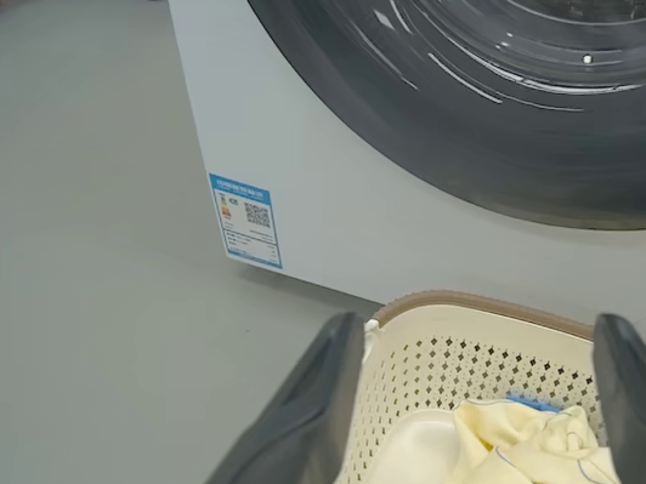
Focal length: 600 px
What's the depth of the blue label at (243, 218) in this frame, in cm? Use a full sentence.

Seen from the camera, the blue label at (243, 218) lies at a depth of 62.0 centimetres.

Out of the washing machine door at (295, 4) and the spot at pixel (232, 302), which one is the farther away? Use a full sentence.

For the washing machine door at (295, 4) versus the spot at pixel (232, 302), the deeper object is the spot at pixel (232, 302).

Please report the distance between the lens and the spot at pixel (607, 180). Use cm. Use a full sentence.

The distance from the camera to the spot at pixel (607, 180) is 36.2 centimetres.

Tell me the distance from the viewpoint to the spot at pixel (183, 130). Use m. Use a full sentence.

Along the camera's viewing axis, the spot at pixel (183, 130) is 0.909 metres out.

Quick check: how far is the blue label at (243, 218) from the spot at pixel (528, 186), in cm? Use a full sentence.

Going straight from the blue label at (243, 218) to the spot at pixel (528, 186) covers 31.1 centimetres.

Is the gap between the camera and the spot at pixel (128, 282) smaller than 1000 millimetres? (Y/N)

Y

